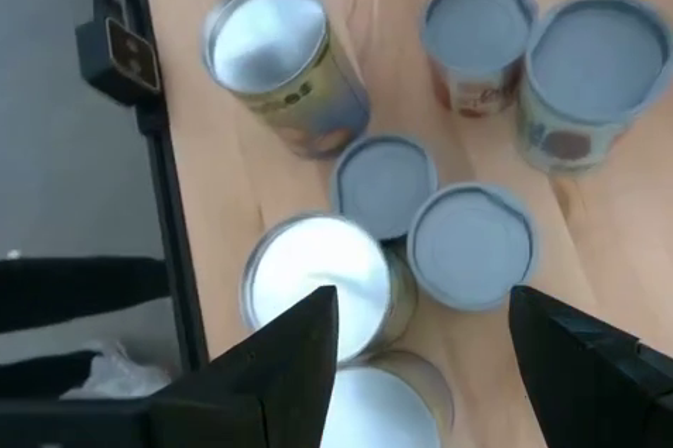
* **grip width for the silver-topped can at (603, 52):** 61 mm
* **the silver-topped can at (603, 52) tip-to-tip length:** 95 mm
